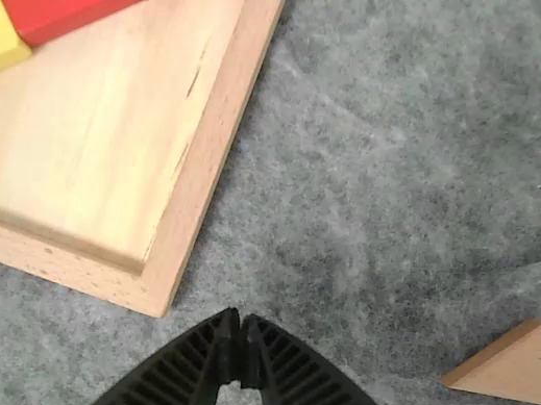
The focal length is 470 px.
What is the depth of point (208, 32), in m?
0.137
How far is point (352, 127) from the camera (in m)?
0.142
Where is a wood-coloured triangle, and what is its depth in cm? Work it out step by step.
Location: (521, 370)
Edge pixels: (517, 400), (532, 320)
Span in the image = sqrt((532 - 517)**2 + (400 - 320)**2) = 81 px
Real span ~ 2.4 cm
Depth = focal length * real span / span in the image = 470 * 2.4 / 81 = 13.9 cm
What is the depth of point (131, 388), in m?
0.095
